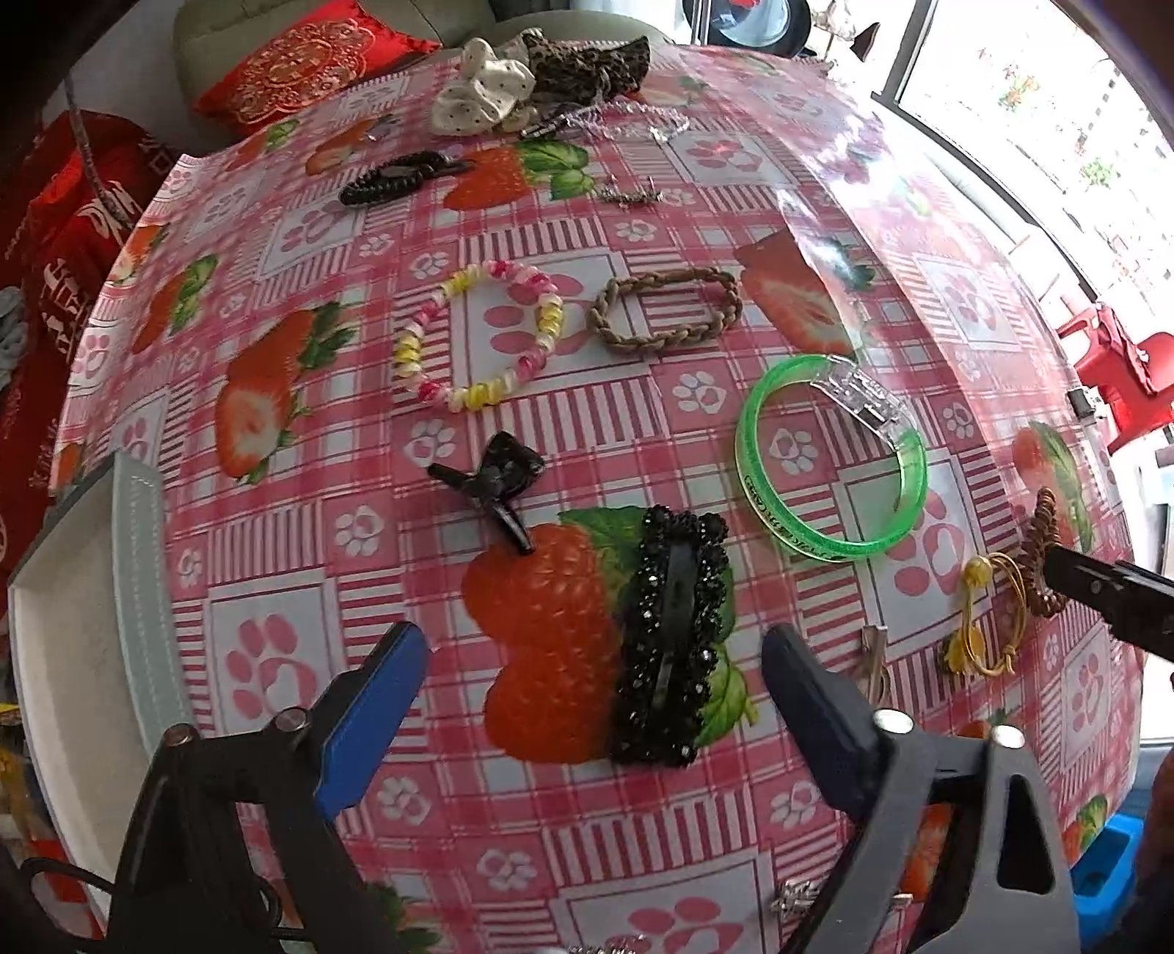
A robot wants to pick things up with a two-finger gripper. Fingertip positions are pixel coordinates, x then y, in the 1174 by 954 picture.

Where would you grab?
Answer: [[638, 263], [702, 367]]

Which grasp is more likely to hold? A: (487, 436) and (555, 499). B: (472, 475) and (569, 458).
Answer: A

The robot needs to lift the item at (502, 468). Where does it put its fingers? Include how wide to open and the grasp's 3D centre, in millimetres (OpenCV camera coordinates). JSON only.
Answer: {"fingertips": [[456, 539], [555, 432]], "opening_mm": 48, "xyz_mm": [-28, -6, 144]}

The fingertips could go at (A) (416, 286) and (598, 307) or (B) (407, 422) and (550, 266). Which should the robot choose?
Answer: B

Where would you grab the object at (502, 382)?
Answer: [[416, 422], [536, 263]]

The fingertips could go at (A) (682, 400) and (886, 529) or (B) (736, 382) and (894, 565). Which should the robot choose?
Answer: B

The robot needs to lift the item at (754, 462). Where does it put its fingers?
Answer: [[755, 367], [899, 559]]

